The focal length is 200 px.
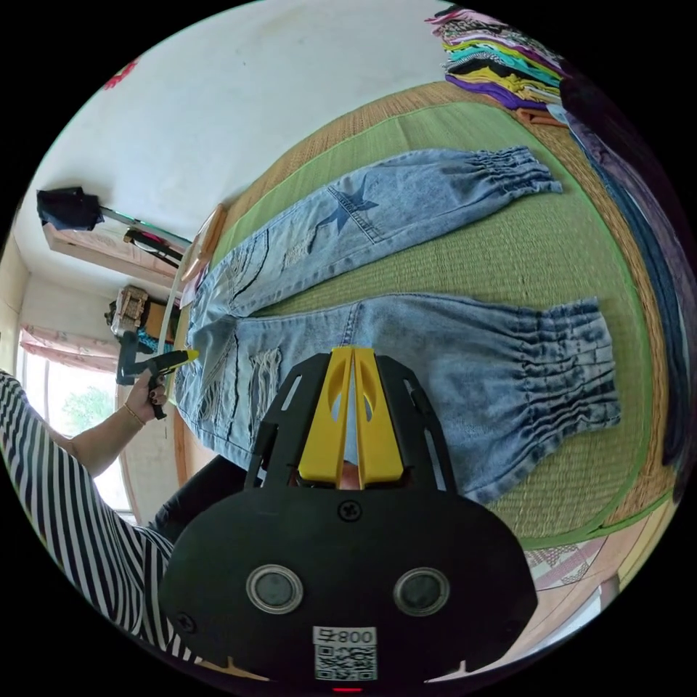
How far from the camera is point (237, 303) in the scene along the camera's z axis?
0.42 metres

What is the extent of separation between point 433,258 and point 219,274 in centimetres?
71.4

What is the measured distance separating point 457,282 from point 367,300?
11.2cm

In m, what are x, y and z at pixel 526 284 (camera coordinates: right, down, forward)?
(0.184, -0.074, 0.159)

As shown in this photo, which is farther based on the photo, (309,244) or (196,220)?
(196,220)

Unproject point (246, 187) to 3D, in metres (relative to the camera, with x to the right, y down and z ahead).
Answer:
(-0.534, -0.849, 0.746)

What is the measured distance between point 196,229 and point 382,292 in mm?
1463

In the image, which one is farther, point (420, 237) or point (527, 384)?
point (420, 237)

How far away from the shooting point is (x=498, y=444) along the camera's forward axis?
151 mm

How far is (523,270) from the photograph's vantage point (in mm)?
162

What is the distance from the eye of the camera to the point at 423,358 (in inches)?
8.28

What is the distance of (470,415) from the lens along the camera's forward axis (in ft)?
0.57

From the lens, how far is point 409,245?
0.24m

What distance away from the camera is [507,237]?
6.77 inches

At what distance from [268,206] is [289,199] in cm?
11.9

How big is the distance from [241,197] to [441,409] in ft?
3.99

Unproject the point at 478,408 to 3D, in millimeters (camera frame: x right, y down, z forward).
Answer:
(122, 51, 172)

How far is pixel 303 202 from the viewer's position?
41.7 centimetres

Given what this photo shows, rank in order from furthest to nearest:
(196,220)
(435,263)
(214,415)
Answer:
(196,220)
(214,415)
(435,263)

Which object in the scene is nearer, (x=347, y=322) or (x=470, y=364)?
(x=470, y=364)

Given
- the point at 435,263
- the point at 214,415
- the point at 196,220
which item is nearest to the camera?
the point at 435,263

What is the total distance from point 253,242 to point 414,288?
533mm

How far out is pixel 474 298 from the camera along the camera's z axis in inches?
7.51
